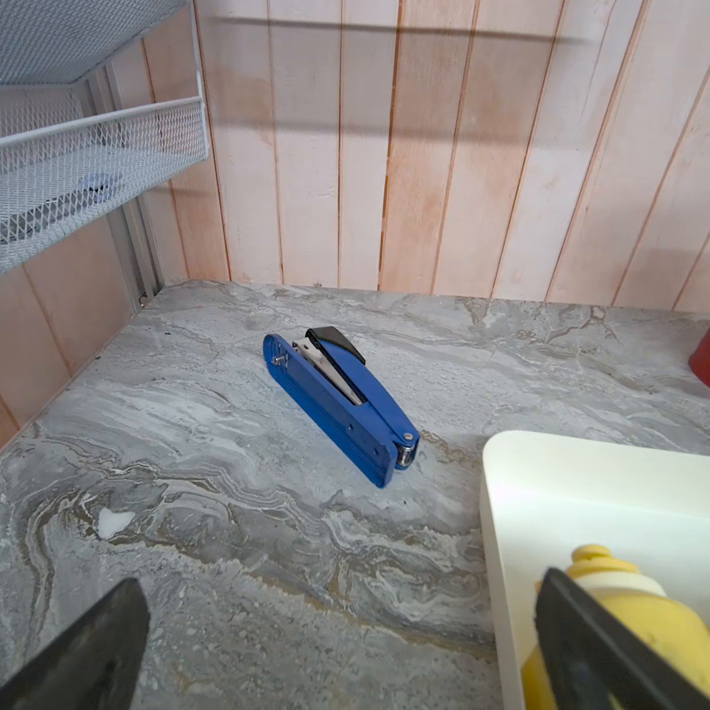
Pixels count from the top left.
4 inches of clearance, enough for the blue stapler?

yes

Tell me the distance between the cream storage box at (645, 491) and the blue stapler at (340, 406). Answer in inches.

7.4 inches

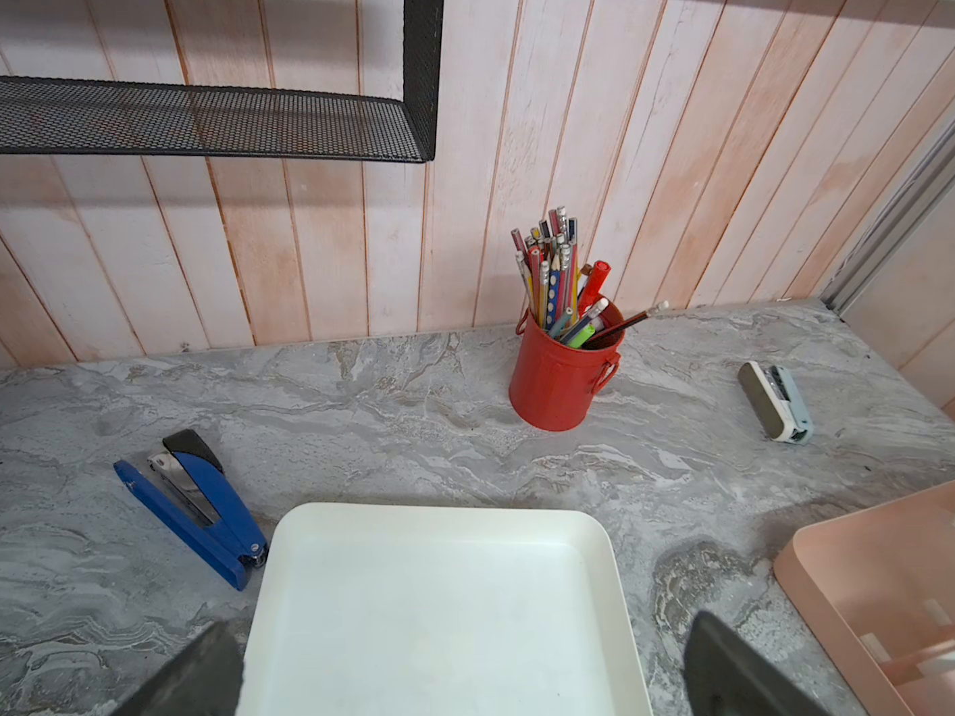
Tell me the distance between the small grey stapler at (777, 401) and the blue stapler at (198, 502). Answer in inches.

23.2 inches

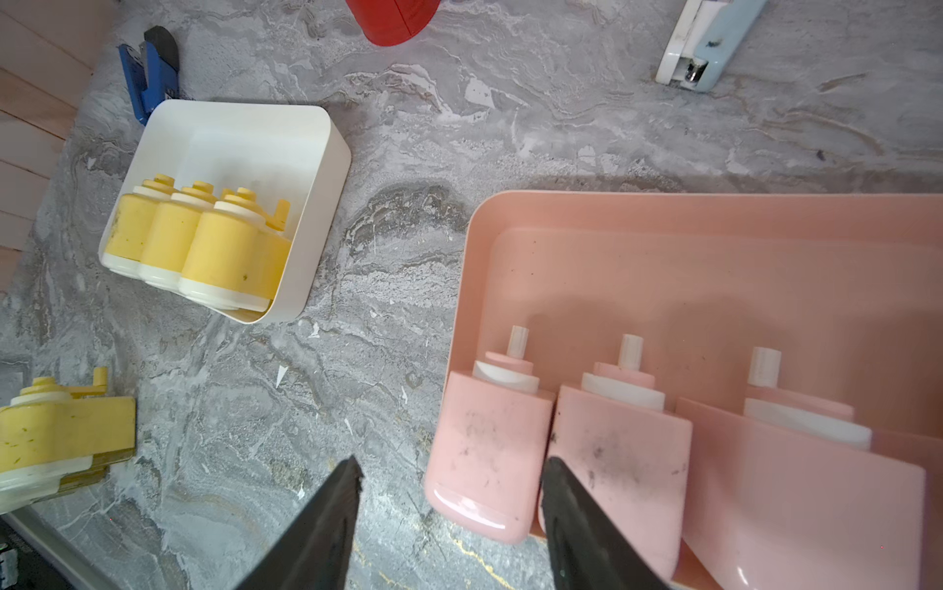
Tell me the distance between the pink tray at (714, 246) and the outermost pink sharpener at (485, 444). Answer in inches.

7.3 inches

